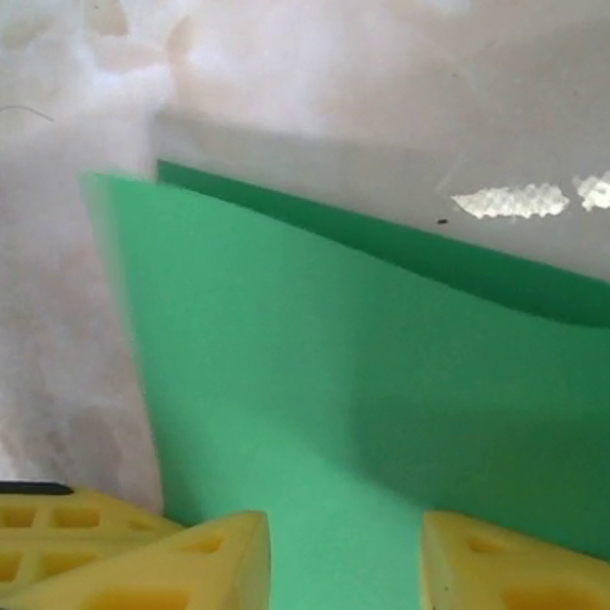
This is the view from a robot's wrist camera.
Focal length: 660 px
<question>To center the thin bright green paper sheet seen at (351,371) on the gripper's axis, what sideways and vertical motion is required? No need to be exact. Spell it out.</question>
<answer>Right zero centimetres, up two centimetres</answer>
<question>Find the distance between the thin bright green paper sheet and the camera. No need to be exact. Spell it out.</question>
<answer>Ten centimetres</answer>
